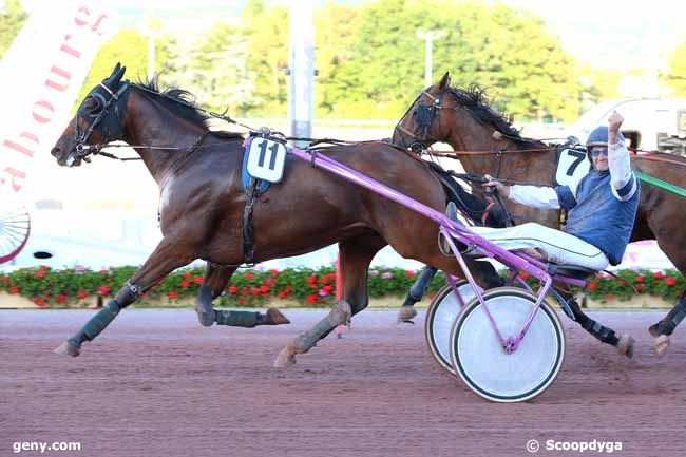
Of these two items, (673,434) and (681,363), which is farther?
(681,363)

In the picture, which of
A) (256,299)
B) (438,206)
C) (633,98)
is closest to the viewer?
(438,206)

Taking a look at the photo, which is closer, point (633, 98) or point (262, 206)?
point (262, 206)

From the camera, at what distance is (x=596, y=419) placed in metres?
10.9

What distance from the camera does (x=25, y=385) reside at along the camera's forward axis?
489 inches

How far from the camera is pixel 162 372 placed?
13469 millimetres

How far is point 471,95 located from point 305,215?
4.03 meters

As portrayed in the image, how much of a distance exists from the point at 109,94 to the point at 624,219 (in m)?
3.78

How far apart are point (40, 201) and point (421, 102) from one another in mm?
12775

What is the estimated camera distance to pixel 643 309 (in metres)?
20.3

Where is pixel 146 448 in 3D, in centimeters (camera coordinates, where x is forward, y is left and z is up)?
(970, 90, -100)

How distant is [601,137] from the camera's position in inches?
466

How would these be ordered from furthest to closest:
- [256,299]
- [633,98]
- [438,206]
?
[633,98] → [256,299] → [438,206]

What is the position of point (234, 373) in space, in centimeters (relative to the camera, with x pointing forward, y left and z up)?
(1348, 69, -92)

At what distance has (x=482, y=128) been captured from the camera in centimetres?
1636

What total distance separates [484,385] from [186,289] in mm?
8910

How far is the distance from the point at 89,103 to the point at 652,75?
33234 mm

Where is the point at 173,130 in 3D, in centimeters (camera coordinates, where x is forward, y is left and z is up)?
(1372, 110, 63)

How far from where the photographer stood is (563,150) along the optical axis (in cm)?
1534

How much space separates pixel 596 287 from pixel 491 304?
910 cm

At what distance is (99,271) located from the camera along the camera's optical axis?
20.2 meters

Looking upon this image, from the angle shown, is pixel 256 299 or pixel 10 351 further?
pixel 256 299

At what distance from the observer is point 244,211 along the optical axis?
1277 cm
